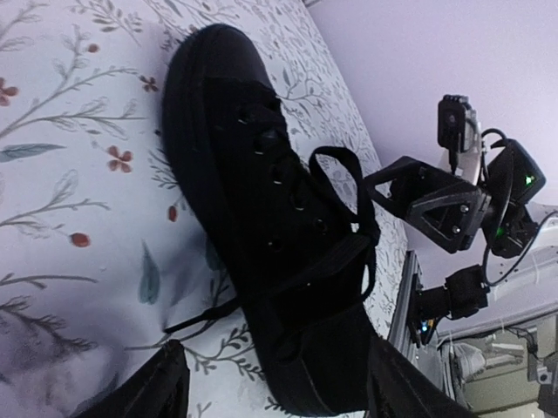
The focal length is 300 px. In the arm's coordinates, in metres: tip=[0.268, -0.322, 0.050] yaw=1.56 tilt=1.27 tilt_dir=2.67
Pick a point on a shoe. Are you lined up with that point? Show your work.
Shoe: at (275, 221)
Going straight down, the gripper lands at: (191, 356)
Error right in the picture ≈ 0.007 m
Error up in the picture ≈ 0.060 m
Picture right, in the arm's axes = (cos(yaw), sin(yaw)) = (cos(1.56), sin(1.56)) = (0.011, 1.000)
Picture up, in the arm's axes = (-sin(yaw), cos(yaw)) = (-1.000, 0.011)
Move = error right * picture right + error up * picture up = 0.007 * (0.011, 1.000) + 0.060 * (-1.000, 0.011) = (-0.060, 0.008) m
Target = tip + move = (0.268, -0.322) + (-0.060, 0.008) = (0.208, -0.314) m
Distance to move = sqrt((-0.060)^2 + 0.008^2) = 0.061 m
Lined up (within 0.02 m)? 0.061 >= 0.02, so no
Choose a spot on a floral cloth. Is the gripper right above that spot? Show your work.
Floral cloth: at (109, 261)
Going straight down, the gripper lands at: (191, 356)
Error right in the picture ≈ -0.046 m
Error up in the picture ≈ 0.030 m
Picture right, in the arm's axes = (cos(yaw), sin(yaw)) = (cos(1.56), sin(1.56)) = (0.011, 1.000)
Picture up, in the arm's axes = (-sin(yaw), cos(yaw)) = (-1.000, 0.011)
Move = error right * picture right + error up * picture up = -0.046 * (0.011, 1.000) + 0.030 * (-1.000, 0.011) = (-0.031, -0.046) m
Target = tip + move = (0.268, -0.322) + (-0.031, -0.046) = (0.237, -0.368) m
Distance to move = sqrt((-0.031)^2 + (-0.046)^2) = 0.055 m
Lined up (within 0.02 m)? 0.055 >= 0.02, so no
